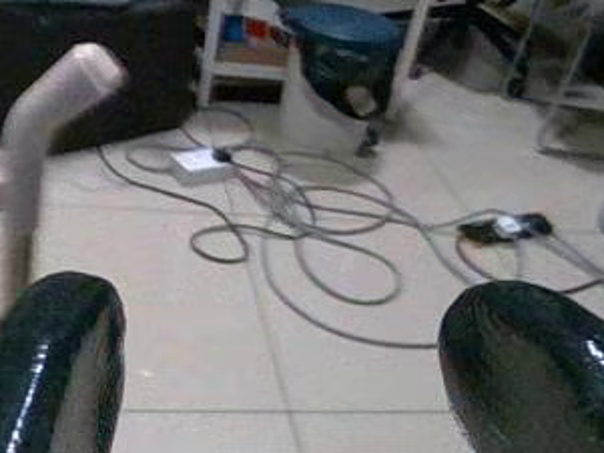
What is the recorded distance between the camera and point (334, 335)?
1271 mm

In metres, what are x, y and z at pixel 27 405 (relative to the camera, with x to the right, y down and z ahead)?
(-0.023, 0.015, 0.065)

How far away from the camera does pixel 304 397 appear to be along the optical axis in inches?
45.04

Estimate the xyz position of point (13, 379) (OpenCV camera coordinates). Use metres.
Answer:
(-0.025, 0.013, 0.067)

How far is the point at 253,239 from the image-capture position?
1448mm

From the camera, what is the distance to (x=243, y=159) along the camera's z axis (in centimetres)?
168.6

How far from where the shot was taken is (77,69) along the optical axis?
296mm

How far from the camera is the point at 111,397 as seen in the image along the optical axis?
3.69 inches

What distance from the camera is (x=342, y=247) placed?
1482 millimetres

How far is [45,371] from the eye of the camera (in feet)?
0.23

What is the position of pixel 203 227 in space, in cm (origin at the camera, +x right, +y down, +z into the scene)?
(-17.7, 0.2, 144.6)

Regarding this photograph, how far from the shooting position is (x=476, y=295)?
0.339ft
